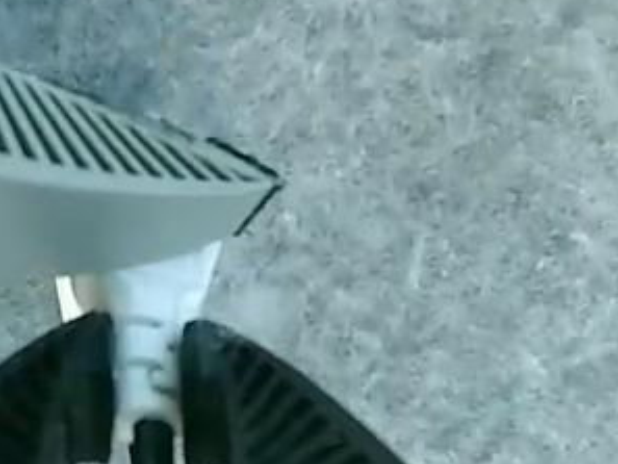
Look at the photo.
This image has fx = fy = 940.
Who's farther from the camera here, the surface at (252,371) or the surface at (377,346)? The surface at (377,346)
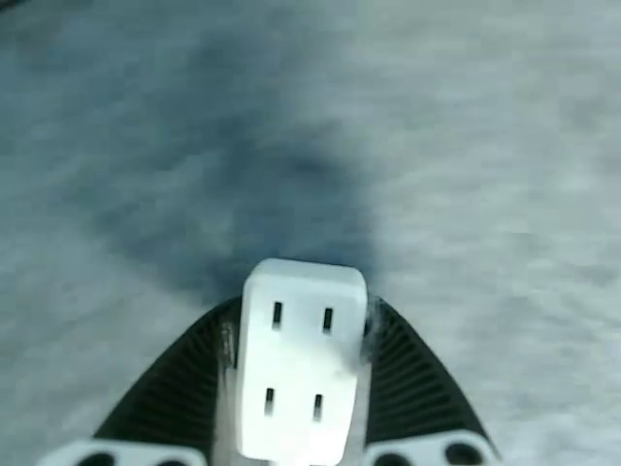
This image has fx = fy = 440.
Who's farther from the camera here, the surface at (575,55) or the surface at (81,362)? The surface at (81,362)
